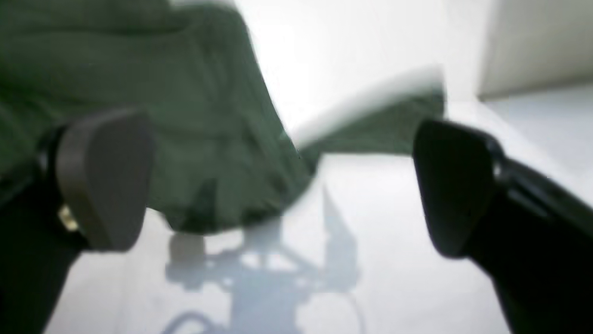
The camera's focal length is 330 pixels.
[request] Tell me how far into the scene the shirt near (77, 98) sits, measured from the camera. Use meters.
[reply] About 0.329 m.
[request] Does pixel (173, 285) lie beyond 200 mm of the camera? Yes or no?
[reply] Yes.
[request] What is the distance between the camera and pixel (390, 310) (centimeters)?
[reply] About 38.2 cm.
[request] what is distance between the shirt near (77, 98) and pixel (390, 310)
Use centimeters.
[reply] About 41.3 cm.
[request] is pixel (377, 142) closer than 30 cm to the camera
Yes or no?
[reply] No.
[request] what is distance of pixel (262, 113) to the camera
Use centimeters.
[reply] About 35.4 cm.
